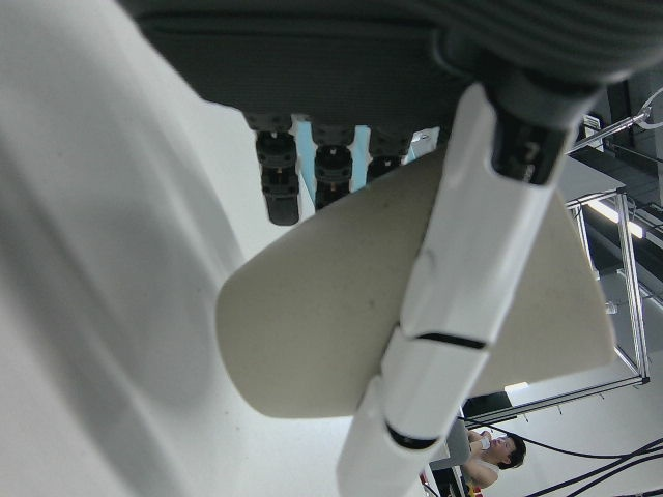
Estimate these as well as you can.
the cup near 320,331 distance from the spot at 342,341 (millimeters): 6
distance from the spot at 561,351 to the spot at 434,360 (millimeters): 35
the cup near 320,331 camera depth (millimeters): 114
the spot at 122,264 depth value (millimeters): 161
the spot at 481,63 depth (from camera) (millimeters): 70
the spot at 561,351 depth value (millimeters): 102
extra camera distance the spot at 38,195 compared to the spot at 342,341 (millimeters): 21
